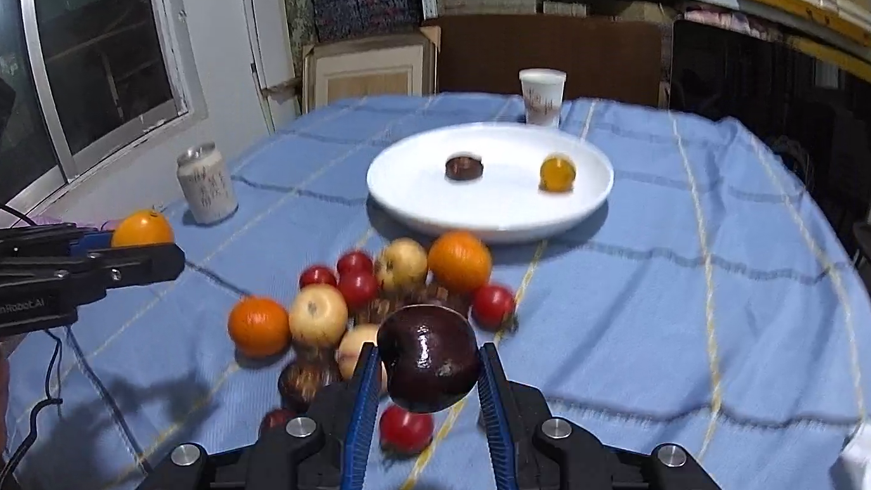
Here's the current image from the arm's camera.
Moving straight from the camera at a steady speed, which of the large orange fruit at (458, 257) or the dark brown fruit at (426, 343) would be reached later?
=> the large orange fruit
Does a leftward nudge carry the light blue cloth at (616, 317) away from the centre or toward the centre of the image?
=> toward the centre
